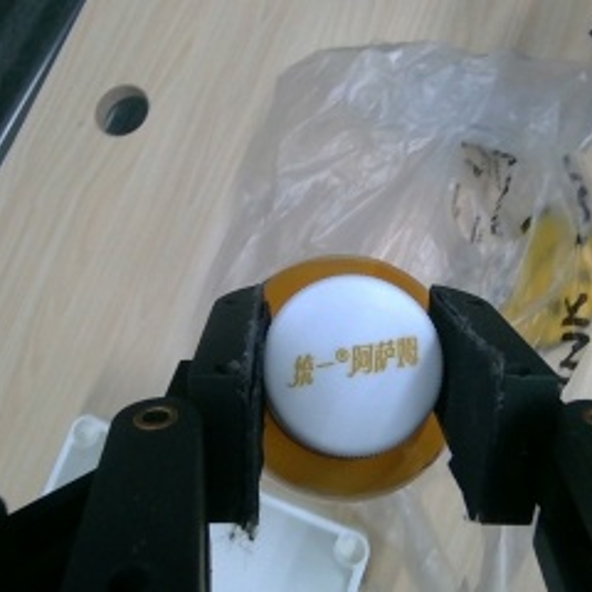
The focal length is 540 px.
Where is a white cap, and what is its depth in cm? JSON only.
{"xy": [353, 353], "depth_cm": 9.0}
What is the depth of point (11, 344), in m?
0.432
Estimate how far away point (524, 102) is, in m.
0.344
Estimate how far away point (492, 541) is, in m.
0.358
